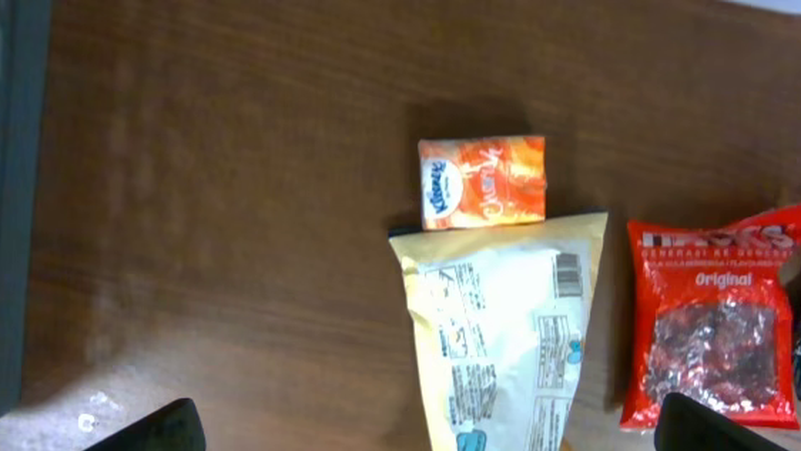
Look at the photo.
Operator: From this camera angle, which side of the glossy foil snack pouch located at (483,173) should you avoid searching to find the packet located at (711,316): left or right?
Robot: Left
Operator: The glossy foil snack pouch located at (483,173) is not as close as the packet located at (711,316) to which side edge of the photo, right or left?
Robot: Right
